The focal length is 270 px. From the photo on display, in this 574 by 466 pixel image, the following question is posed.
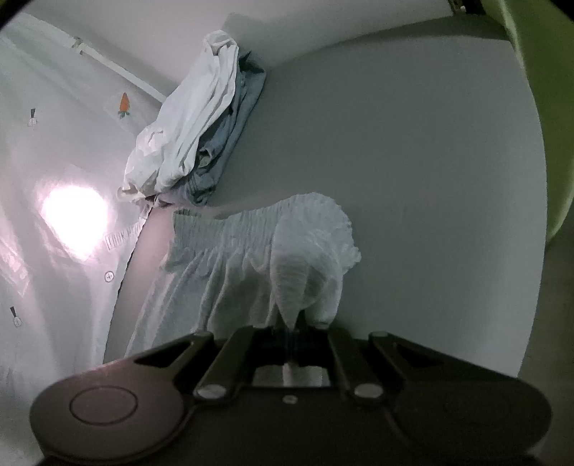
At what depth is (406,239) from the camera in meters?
0.174

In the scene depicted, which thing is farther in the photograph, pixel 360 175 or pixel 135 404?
pixel 360 175

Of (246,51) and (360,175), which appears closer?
(360,175)

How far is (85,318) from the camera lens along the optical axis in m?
0.517

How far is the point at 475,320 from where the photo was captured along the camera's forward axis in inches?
4.96

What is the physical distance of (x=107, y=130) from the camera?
1.603 feet

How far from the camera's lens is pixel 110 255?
1.854 ft

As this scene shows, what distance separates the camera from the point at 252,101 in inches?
16.62

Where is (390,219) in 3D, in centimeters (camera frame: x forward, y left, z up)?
(18.7, -7.3, 2.1)

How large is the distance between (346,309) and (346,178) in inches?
4.57

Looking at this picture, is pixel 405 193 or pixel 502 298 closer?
pixel 502 298

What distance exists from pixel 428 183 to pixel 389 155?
0.159 feet

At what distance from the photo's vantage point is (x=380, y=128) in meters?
0.224

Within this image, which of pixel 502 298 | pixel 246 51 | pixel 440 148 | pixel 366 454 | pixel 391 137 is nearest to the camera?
pixel 366 454

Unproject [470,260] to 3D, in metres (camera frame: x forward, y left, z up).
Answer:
(0.140, -0.112, -0.008)

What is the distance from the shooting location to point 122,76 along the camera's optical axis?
1.587 feet

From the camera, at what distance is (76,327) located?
1.620ft

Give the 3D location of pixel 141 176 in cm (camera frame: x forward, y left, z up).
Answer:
(35.8, 23.9, 11.4)

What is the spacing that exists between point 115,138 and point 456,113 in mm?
691

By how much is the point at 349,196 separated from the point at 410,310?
0.361 feet

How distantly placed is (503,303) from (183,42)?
0.657 meters

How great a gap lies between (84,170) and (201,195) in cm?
39.8

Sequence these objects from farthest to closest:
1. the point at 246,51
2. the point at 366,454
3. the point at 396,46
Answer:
the point at 246,51, the point at 396,46, the point at 366,454
